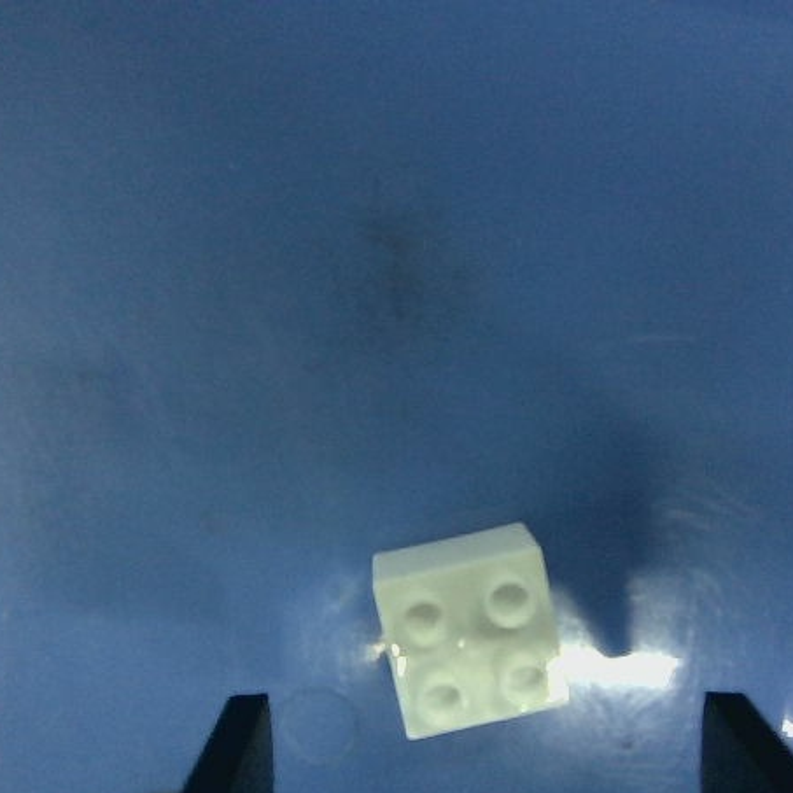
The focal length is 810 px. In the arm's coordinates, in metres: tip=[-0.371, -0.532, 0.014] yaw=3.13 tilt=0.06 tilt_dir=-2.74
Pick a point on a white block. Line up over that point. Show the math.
White block: pixel (473, 631)
Going straight down, the gripper lands at: (491, 714)
Error right in the picture: about -0.003 m
Error up in the picture: about 0.018 m
Picture right, in the arm's axes = (cos(yaw), sin(yaw)) = (cos(3.13), sin(3.13)) = (-1.000, 0.012)
Picture up, in the arm's axes = (-sin(yaw), cos(yaw)) = (-0.012, -1.000)
Move = error right * picture right + error up * picture up = -0.003 * (-1.000, 0.012) + 0.018 * (-0.012, -1.000) = (0.003, -0.018) m
Goal = tip + move = (-0.371, -0.532) + (0.003, -0.018) = (-0.368, -0.550) m
Distance to move = sqrt(0.003^2 + (-0.018)^2) = 0.018 m
Already lined up (within 0.02 m)? 0.018 < 0.02, so yes
